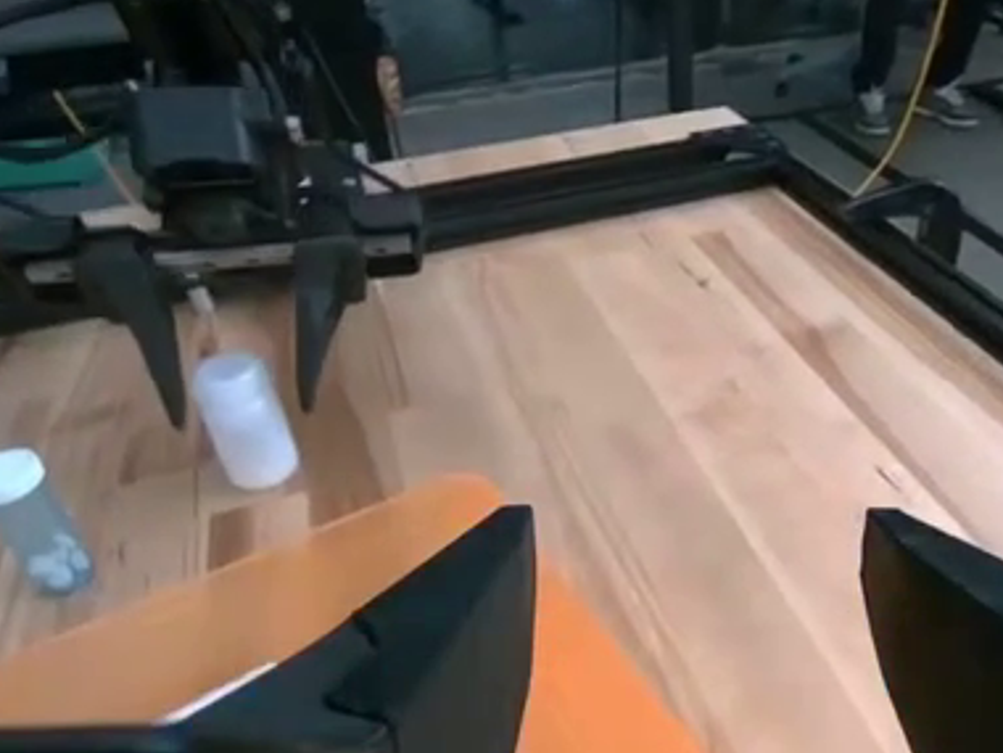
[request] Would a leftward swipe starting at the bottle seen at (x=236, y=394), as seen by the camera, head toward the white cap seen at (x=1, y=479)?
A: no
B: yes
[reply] B
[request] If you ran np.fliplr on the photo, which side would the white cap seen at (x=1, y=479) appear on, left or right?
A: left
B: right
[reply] B
